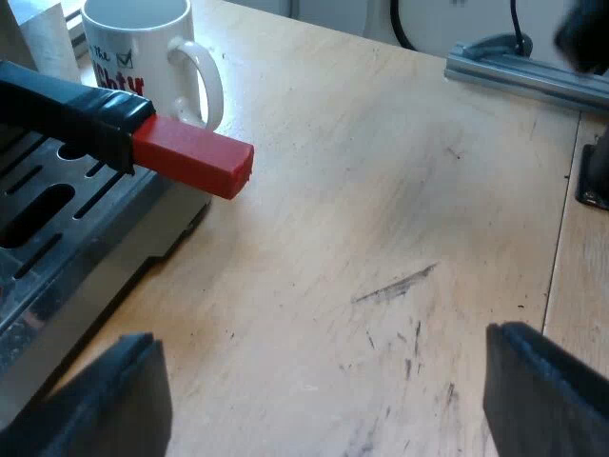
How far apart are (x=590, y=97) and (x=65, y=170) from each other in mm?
455

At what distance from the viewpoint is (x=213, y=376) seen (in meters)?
0.333

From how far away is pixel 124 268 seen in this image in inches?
13.35

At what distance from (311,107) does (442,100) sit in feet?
0.412

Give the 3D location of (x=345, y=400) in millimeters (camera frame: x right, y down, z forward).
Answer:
(19, 90, 329)

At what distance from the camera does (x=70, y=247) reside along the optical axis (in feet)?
1.044

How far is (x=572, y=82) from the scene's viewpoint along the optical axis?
0.544 metres

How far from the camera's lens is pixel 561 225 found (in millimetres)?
441

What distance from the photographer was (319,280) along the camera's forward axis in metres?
0.388

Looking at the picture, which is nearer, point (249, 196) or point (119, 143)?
point (119, 143)

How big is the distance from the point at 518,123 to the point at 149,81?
1.062ft

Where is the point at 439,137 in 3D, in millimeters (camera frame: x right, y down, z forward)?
(111, -92, 508)

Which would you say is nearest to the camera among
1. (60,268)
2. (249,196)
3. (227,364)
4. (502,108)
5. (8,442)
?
(8,442)

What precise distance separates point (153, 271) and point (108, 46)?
0.172m

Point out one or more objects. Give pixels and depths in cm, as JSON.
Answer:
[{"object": "table", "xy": [400, 189], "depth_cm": 45.6}]

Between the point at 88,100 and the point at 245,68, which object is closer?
the point at 88,100

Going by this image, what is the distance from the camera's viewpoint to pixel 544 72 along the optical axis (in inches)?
21.75

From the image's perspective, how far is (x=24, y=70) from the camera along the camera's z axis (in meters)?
0.248
